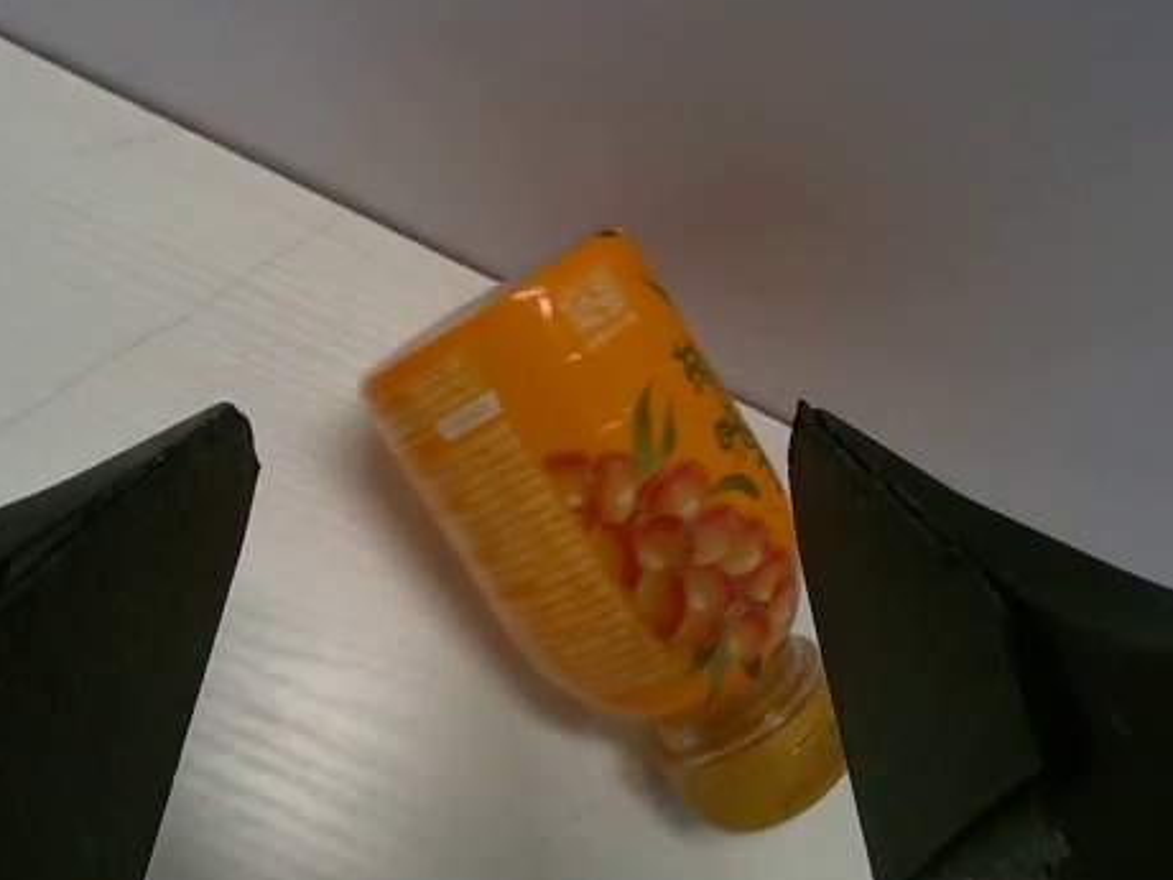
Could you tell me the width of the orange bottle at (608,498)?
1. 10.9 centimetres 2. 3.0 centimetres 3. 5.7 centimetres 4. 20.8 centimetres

3

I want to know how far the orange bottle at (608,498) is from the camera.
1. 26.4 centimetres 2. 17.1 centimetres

2

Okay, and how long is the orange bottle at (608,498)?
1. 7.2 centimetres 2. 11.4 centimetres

2

